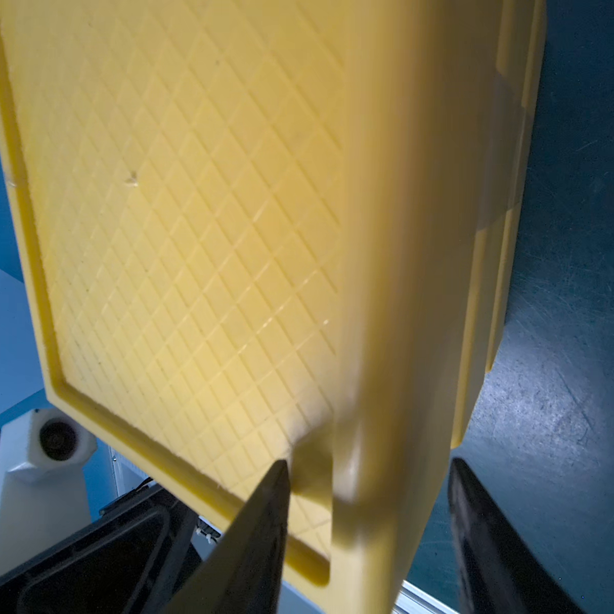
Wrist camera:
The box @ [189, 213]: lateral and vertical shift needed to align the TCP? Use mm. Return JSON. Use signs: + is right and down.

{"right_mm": -46, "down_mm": -65}

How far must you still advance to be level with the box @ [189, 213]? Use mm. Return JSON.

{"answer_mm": 28}

